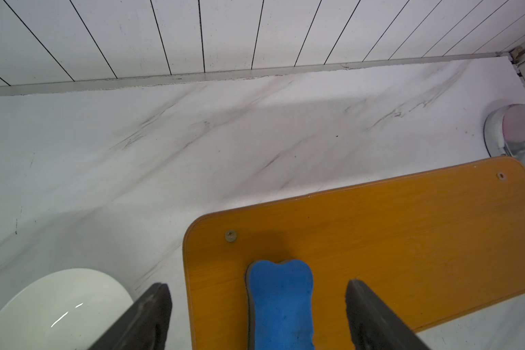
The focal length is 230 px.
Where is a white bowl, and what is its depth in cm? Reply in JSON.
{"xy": [65, 309], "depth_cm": 23.2}
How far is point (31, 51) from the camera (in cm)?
27.8
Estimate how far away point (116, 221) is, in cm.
26.8
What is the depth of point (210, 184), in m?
0.298
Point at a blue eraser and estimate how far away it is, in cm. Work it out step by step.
Pixel: (279, 283)
Endpoints: (249, 313), (311, 311)
Apparent size = √((311 − 249)² + (313 − 311)²) = 62 px
Real size ≈ 3.4 cm
Depth = focal length × real size ÷ apparent size = 230 × 3.4 ÷ 62 = 12.6 cm
